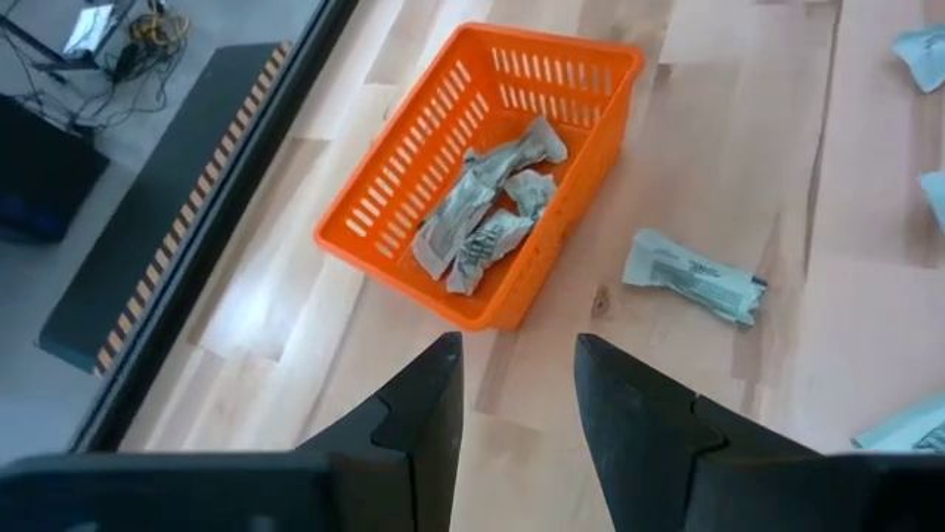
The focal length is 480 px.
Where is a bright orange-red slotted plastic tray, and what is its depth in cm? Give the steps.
Location: (510, 74)
Opposite edges: (403, 103), (584, 209)
Size in the image = √((584 - 403)² + (209 - 103)²) = 210 px
Real size ≈ 11.3 cm
Depth = focal length · real size / size in the image = 480 · 11.3 / 210 = 25.8 cm
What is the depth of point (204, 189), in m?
1.77
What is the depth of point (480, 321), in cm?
19.0
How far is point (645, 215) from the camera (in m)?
0.25
